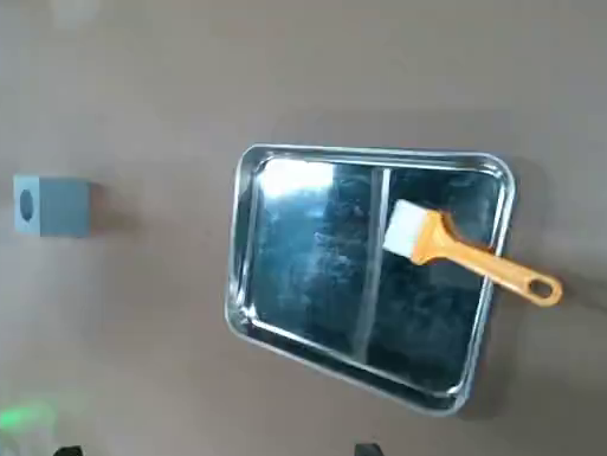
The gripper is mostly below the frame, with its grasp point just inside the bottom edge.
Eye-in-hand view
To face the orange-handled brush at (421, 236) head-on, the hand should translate 0.15 m right and 0.07 m up.
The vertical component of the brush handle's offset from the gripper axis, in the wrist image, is 0.04 m up.
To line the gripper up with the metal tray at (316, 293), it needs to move 0.07 m right.
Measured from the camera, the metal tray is 0.46 m away.
